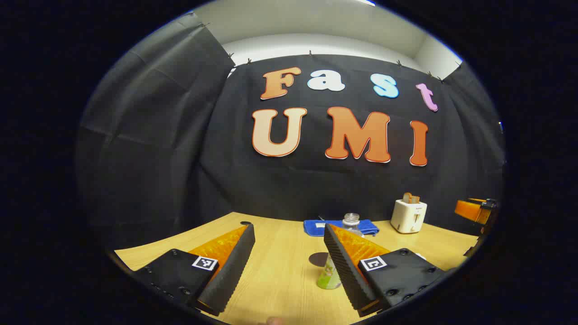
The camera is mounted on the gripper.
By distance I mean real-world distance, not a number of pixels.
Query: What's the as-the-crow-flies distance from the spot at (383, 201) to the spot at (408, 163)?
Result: 29.7 cm
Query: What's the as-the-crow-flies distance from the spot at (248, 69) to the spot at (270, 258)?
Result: 130.1 cm
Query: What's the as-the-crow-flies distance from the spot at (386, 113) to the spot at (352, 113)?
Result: 23.0 cm
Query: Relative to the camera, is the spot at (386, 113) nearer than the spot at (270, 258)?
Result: no
